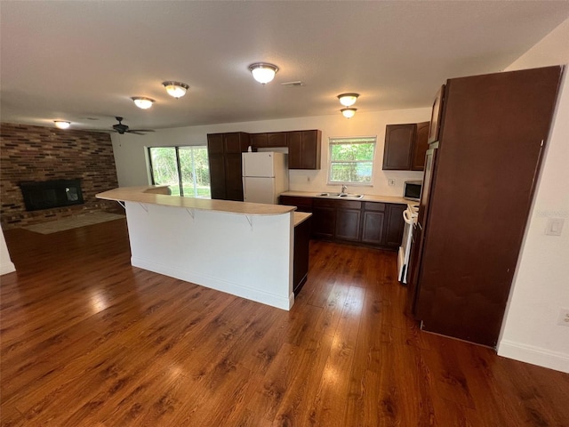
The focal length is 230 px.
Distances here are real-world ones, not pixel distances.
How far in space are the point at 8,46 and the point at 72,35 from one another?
2.05 feet

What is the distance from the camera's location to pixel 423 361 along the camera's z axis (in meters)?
1.81

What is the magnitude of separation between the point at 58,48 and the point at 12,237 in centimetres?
508

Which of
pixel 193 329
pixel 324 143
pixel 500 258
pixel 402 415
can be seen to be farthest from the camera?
pixel 324 143

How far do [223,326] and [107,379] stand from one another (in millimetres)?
882

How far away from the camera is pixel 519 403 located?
58.7 inches

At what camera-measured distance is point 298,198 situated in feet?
14.9

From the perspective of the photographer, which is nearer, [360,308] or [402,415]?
[402,415]

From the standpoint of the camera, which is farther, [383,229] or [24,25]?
[383,229]

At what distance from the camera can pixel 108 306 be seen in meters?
2.47

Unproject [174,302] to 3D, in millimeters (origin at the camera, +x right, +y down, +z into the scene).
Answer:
(-1210, 975, 2570)

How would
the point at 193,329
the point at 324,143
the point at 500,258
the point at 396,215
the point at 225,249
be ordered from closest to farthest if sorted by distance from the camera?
the point at 500,258, the point at 193,329, the point at 225,249, the point at 396,215, the point at 324,143

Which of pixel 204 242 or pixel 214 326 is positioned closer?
pixel 214 326

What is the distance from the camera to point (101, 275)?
3.15 metres

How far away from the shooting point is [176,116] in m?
4.55

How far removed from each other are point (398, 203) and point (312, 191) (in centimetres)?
176

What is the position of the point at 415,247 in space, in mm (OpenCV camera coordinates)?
(1312, 343, 2334)

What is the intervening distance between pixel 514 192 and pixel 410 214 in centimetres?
120

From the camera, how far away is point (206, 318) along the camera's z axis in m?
2.31

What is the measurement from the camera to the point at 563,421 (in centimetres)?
140

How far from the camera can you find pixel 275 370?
173 centimetres

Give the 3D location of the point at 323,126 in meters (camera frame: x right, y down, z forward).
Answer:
(0.77, -1.73, 4.66)

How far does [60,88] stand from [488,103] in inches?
171
